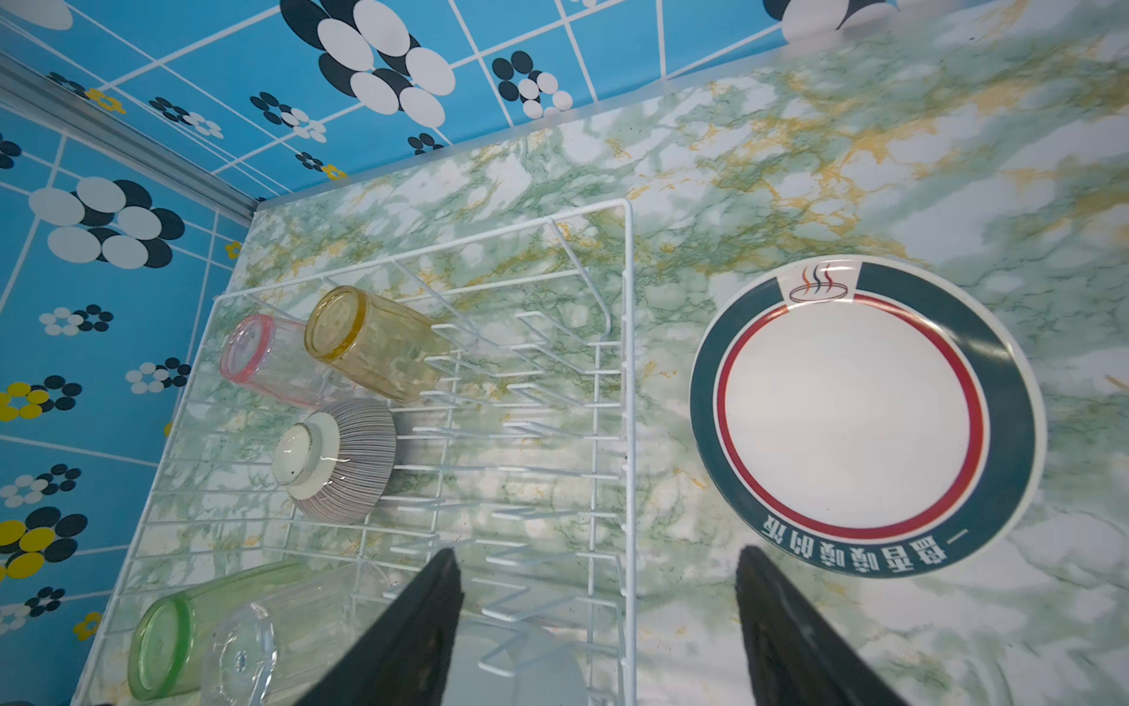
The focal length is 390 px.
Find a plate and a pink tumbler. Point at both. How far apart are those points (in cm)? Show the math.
Plate: pixel (868, 418), depth ~ 25.4 cm
Pink tumbler: pixel (268, 363), depth ~ 36.0 cm
Gap in the image plane ~ 47.7 cm
Depth gap = 36.0 - 25.4 = 10.6 cm
Distance = sqrt(gap in the image plane**2 + depth gap**2) = sqrt(47.7**2 + 10.6**2) = 48.9 cm
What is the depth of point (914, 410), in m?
0.243
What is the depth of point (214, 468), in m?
0.515
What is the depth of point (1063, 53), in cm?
28.1
